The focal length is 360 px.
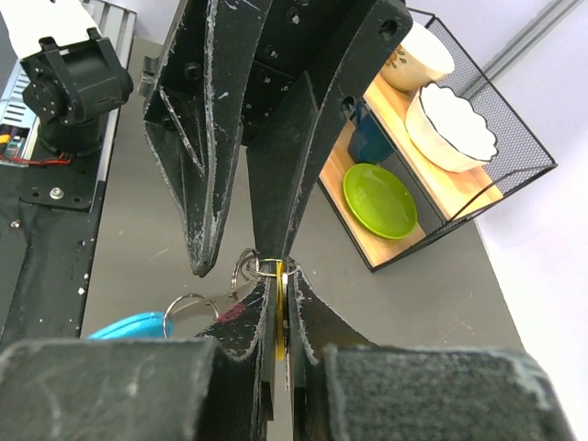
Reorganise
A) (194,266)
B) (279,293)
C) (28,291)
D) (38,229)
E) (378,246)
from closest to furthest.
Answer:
(279,293) → (194,266) → (28,291) → (38,229) → (378,246)

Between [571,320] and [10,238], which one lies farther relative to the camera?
[571,320]

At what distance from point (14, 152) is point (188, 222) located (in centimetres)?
39.5

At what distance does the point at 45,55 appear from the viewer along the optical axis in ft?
1.037

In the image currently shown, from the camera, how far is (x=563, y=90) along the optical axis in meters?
0.671

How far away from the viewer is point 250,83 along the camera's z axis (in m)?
0.159

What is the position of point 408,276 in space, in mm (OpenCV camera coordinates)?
(192, 88, 603)

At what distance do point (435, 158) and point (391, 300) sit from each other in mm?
227

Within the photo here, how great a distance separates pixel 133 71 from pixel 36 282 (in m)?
0.360

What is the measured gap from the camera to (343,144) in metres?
0.674

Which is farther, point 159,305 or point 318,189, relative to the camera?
point 318,189

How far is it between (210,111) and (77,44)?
30.9 cm

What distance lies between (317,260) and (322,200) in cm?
11.4

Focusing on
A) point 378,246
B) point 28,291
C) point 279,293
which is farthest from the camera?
point 378,246

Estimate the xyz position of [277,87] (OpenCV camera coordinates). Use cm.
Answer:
(-0.7, -6.1, 16.1)

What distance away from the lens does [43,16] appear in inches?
12.63

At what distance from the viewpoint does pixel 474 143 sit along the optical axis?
18.97 inches

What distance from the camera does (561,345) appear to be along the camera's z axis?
24.44 inches

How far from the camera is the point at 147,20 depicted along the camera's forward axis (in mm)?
635

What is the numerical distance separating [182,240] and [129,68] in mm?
306

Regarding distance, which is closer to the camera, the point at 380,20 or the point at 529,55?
the point at 380,20

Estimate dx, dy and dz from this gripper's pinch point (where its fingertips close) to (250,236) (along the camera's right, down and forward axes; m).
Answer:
(-0.057, -0.002, 0.357)

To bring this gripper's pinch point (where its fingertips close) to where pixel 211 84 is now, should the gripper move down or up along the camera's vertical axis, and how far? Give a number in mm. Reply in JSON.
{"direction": "up", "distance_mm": 67}

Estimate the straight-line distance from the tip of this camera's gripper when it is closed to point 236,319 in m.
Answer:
0.060

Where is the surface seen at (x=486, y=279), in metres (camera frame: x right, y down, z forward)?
(0.374, 0.109, 0.694)

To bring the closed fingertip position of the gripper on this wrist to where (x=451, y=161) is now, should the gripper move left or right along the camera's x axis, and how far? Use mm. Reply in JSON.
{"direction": "right", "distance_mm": 211}

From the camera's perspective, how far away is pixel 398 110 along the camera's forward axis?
518 millimetres
